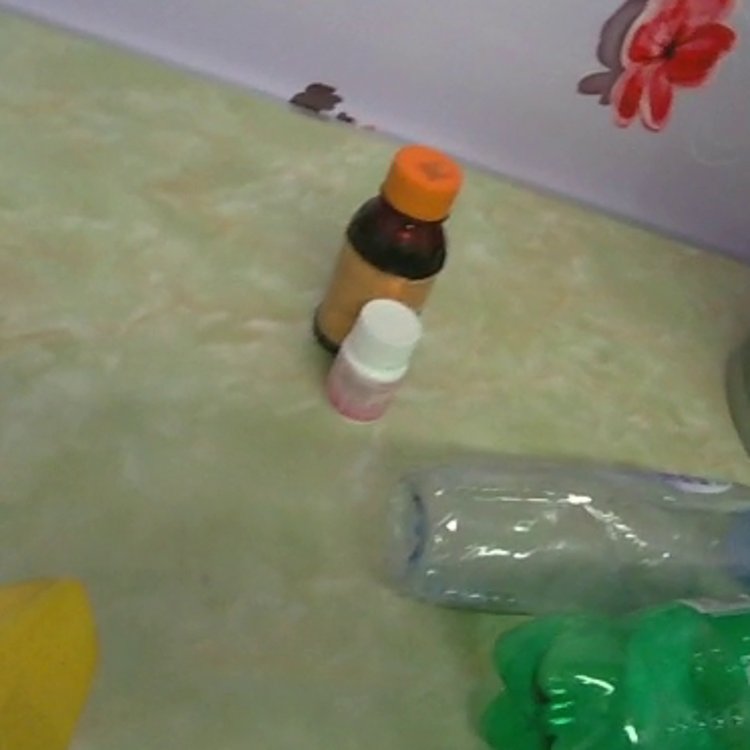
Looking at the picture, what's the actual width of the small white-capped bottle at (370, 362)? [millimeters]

27

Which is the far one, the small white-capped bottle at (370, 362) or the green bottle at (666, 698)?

small white-capped bottle

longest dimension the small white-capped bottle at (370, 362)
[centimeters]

5.3

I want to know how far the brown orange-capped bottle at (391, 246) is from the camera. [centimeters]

31.6

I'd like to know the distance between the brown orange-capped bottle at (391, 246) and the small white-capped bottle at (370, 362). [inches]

1.9

